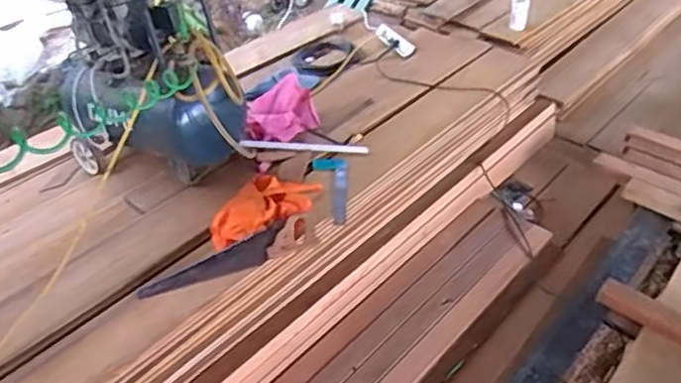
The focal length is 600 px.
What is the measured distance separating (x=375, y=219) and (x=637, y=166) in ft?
3.465

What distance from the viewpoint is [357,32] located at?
2.849 meters

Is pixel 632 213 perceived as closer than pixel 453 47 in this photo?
Yes

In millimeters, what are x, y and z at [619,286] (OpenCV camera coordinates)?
(809, 274, 1778)

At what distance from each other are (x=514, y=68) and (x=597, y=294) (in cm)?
102.2

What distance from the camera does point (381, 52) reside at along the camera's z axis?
8.318 ft

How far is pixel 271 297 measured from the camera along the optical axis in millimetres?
1658

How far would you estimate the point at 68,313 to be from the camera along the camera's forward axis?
151.4cm

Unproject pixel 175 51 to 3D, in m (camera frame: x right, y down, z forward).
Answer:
(-0.470, -0.401, 1.679)

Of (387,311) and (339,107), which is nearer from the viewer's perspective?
(387,311)

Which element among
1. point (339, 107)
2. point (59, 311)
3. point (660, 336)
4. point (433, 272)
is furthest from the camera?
point (339, 107)

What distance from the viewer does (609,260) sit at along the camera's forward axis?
1.952 meters

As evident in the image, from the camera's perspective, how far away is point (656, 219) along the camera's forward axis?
2.136 meters

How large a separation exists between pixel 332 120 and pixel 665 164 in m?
1.247

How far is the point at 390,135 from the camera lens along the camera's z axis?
2.058m

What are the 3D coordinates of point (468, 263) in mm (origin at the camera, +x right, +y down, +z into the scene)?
(421, 237, 1999)

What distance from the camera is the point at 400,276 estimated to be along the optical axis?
76.08 inches

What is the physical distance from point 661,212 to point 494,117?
0.658 metres

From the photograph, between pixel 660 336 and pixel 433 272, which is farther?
pixel 433 272

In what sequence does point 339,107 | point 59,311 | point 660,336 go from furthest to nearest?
1. point 339,107
2. point 660,336
3. point 59,311

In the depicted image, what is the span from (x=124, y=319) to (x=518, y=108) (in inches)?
66.91

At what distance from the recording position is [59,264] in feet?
5.346

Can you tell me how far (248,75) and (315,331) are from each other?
1234mm
